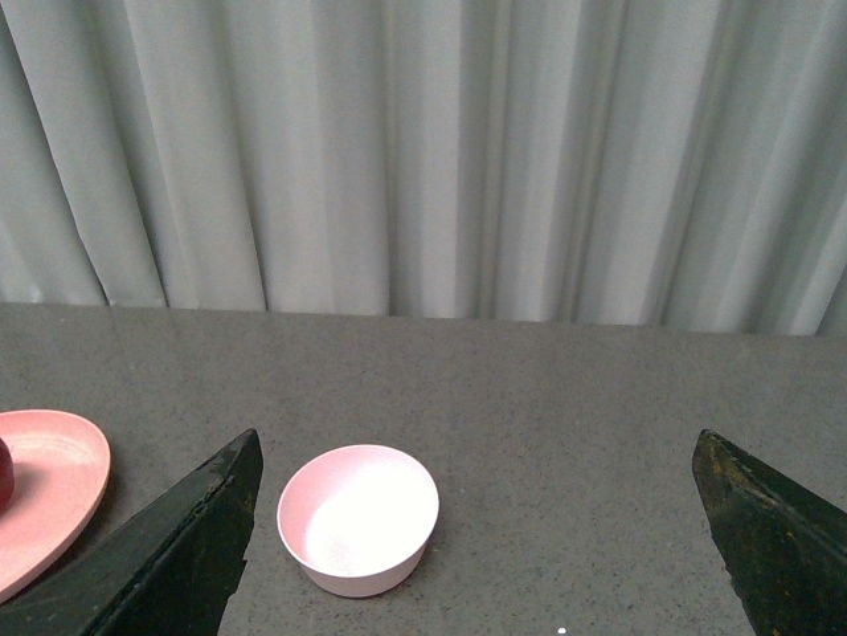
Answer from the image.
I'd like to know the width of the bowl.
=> 117 mm
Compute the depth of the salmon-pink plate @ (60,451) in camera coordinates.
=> 493 mm
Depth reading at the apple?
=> 434 mm
